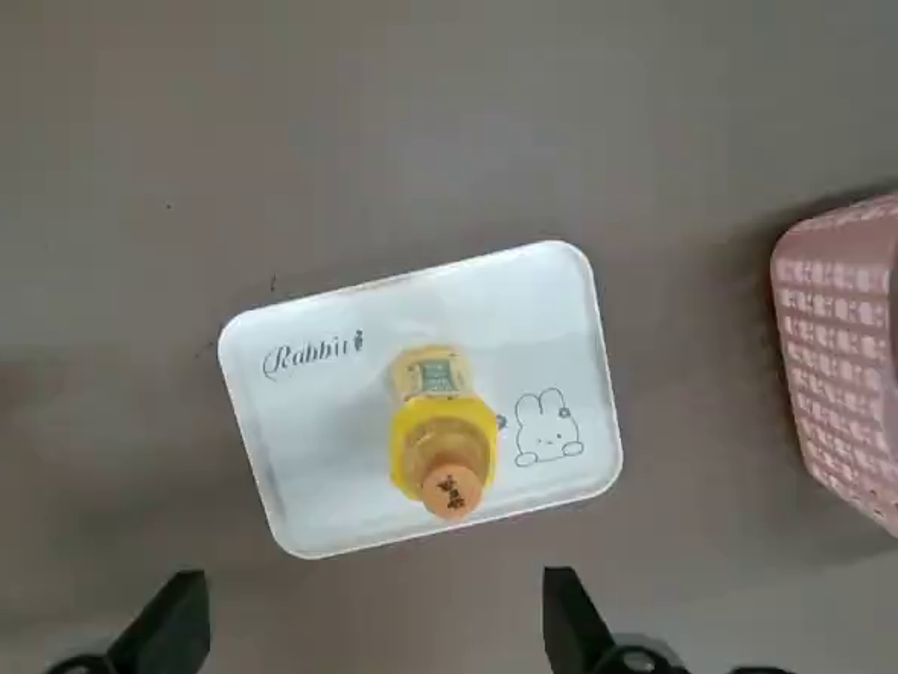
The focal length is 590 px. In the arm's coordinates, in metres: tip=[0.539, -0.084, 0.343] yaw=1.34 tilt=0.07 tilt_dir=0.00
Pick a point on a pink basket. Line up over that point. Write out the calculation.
Pink basket: pixel (831, 270)
Where the gripper would land: (397, 366)
Error right in the image ≈ 0.288 m
Error up in the image ≈ 0.075 m
Image right, in the arm's axes = (cos(yaw), sin(yaw)) = (cos(1.34), sin(1.34)) = (0.229, 0.973)
Image up, in the arm's axes = (-sin(yaw), cos(yaw)) = (-0.973, 0.229)
Move = error right × image right + error up × image up = 0.288 × (0.229, 0.973) + 0.075 × (-0.973, 0.229) = (-0.007, 0.297) m
New position = tip + move = (0.539, -0.084) + (-0.007, 0.297) = (0.532, 0.213) m
Distance to move = √((-0.007)² + 0.297²) = 0.297 m
Lined up already (within 0.02 m)? 0.297 ≥ 0.02, so no
